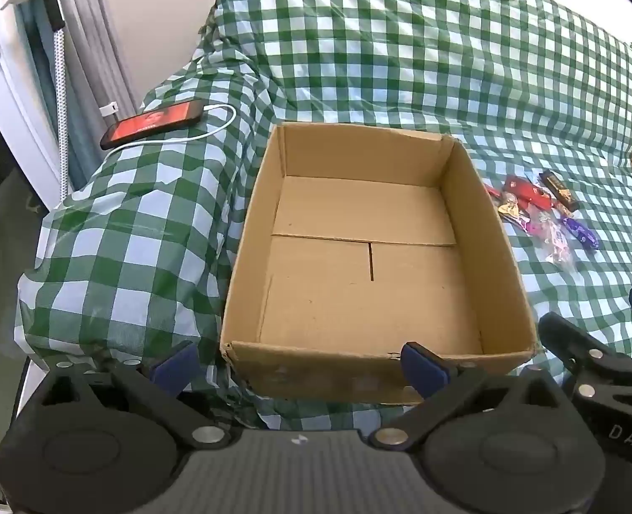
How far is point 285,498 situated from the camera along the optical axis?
40 millimetres

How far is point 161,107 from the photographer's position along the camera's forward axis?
41.5cm

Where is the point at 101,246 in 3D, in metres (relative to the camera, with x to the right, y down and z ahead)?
(-0.198, -0.011, 0.239)

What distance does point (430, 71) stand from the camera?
588mm

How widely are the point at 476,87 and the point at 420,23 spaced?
0.204 m

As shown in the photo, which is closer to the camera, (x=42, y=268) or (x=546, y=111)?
(x=42, y=268)

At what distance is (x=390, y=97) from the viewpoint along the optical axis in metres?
0.640

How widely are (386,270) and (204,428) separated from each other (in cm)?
35.2

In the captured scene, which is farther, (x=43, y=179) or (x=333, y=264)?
(x=43, y=179)

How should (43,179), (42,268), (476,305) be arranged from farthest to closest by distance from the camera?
(43,179), (476,305), (42,268)

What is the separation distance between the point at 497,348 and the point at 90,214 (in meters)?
0.448

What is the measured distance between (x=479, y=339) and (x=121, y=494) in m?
0.377

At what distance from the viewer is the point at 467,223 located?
1.269 ft

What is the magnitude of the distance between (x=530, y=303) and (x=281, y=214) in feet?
1.291

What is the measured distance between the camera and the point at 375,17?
51.9 centimetres

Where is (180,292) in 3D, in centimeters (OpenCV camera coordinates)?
(-12.7, 3.3, 27.1)

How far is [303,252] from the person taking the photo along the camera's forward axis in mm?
405

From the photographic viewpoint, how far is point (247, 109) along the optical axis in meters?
0.510

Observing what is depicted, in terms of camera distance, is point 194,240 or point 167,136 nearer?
point 194,240

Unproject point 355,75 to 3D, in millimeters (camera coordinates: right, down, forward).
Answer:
(93, -407, 612)

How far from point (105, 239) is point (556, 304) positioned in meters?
0.589

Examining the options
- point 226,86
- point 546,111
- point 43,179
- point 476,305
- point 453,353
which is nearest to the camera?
point 453,353

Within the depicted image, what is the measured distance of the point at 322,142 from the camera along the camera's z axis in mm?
444
